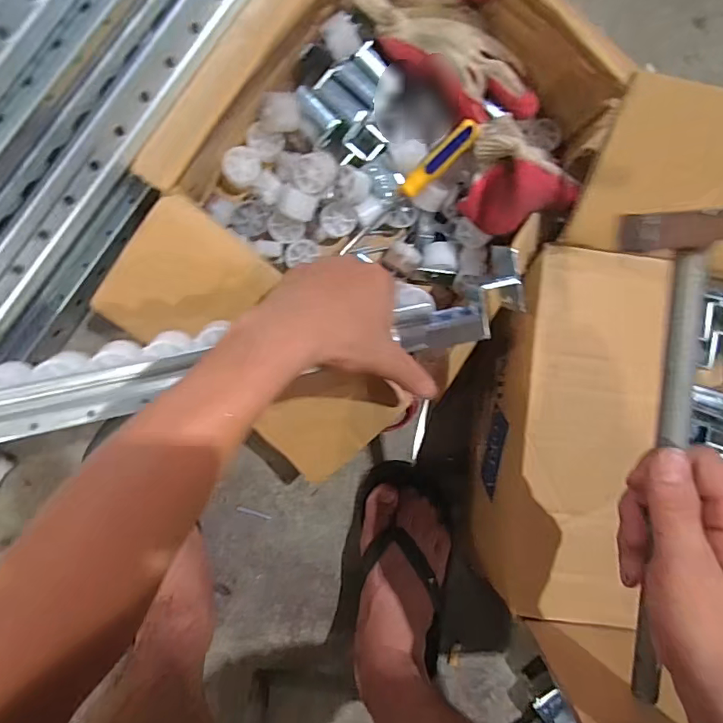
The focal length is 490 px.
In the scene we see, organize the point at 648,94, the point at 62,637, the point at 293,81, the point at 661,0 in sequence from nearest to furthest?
the point at 62,637, the point at 648,94, the point at 293,81, the point at 661,0

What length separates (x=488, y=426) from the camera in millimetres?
484

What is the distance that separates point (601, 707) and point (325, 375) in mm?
306

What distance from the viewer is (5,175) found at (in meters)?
0.384

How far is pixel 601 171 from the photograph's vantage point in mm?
368

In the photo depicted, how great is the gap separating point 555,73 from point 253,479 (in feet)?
1.662

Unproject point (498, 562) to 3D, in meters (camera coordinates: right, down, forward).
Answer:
(0.118, 0.172, 0.435)

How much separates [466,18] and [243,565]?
0.593m

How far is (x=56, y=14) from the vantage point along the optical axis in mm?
362

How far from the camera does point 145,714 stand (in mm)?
302

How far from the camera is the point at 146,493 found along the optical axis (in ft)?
0.770

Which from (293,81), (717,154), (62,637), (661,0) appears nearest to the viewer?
(62,637)

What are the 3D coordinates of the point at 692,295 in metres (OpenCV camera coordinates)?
(0.163, -0.033, 0.239)

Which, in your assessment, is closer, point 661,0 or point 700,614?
point 700,614

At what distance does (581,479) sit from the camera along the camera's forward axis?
408 mm

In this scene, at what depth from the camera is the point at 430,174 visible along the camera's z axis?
0.454 meters

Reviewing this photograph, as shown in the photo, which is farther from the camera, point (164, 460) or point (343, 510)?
point (343, 510)

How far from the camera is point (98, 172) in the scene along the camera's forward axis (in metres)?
0.413

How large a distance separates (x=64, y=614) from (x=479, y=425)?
384mm

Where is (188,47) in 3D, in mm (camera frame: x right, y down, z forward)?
(-149, -270, 411)

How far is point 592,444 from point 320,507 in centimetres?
28.5

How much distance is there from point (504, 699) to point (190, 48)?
758 mm

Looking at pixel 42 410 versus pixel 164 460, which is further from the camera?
pixel 42 410
